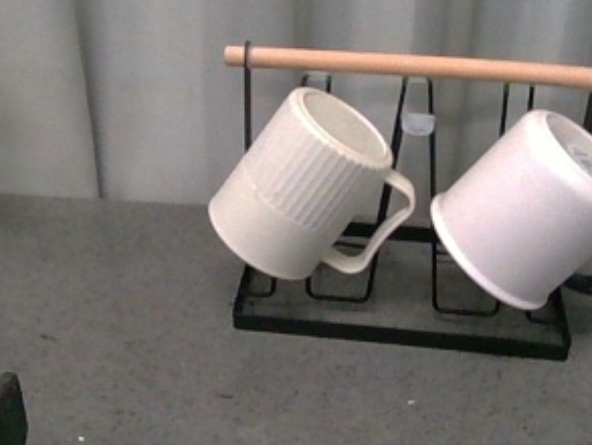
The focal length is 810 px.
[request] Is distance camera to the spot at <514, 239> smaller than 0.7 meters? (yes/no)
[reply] Yes
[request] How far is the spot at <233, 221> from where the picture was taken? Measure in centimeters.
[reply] I'd estimate 49.6 centimeters.
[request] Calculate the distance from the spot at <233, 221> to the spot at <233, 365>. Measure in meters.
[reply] About 0.095 meters, straight-line.
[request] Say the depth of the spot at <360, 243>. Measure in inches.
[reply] Approximately 22.7 inches.
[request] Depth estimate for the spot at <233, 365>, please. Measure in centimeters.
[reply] It's roughly 51.8 centimeters from the lens.
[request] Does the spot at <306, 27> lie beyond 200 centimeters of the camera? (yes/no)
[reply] No
